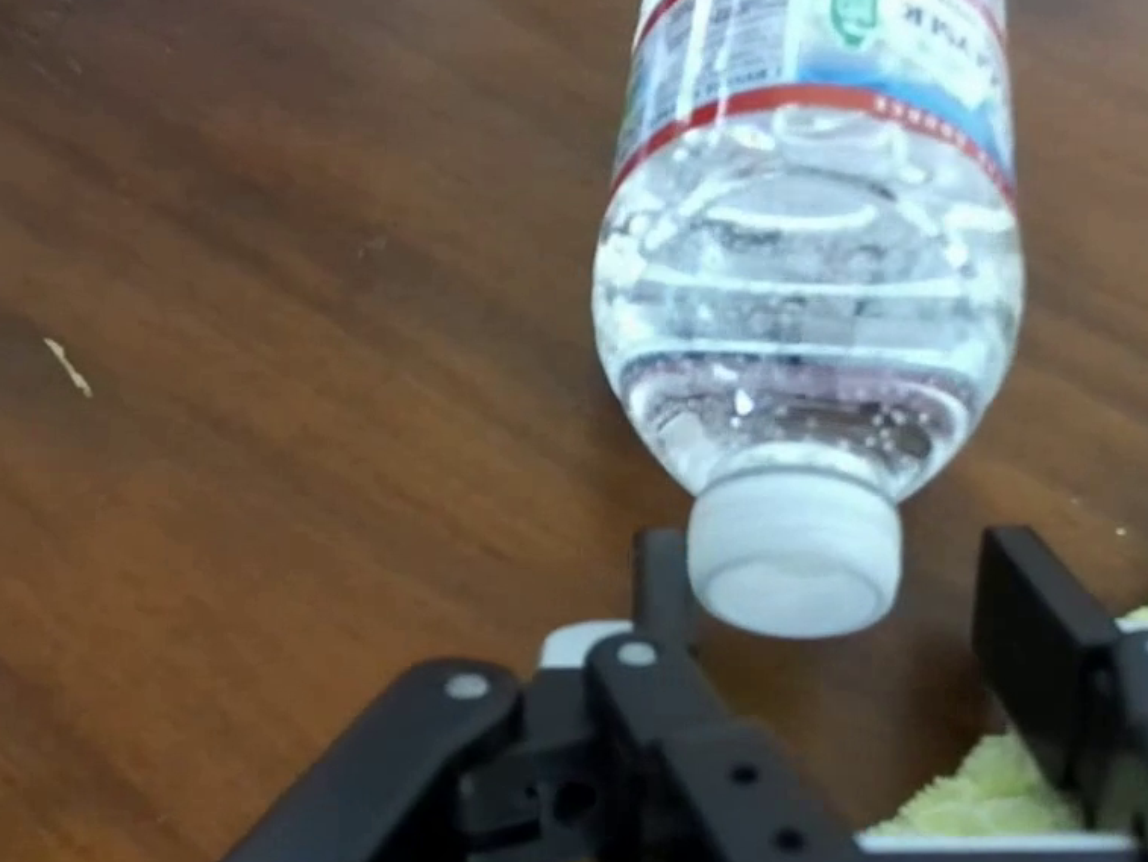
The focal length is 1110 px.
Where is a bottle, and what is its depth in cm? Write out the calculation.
Position in the image: (807, 252)
Opposite edges: (595, 275), (1022, 275)
Apparent size = 1022 - 595 = 427 px
True size ~ 5.8 cm
Distance from the camera = focal length * true size / apparent size = 1110 * 5.8 / 427 = 15.1 cm
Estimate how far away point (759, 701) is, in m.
0.172
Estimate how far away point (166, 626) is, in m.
0.173
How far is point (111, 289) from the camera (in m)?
0.207
